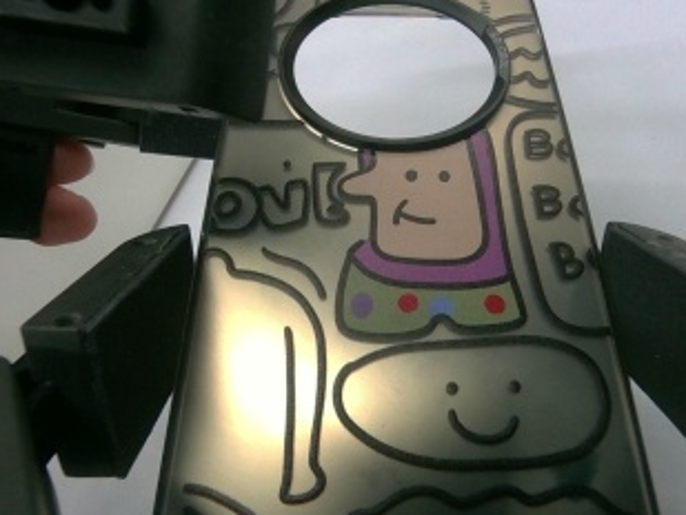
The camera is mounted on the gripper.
> At what distance from the camera does the surface at x=420, y=440 appear in centimeters? Return JSON.
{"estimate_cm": 7.2}
> Range to the surface at x=101, y=369 in centimeters? Return JSON.
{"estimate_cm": 6.5}
> In this photo, does the surface at x=74, y=72 lie less than 10 centimeters from the point the shot was taken from? Return JSON.
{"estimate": true}
> Please estimate how far the surface at x=43, y=405 lies from the surface at x=420, y=440. Measure in centimeters. Return JSON.
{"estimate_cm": 5.2}
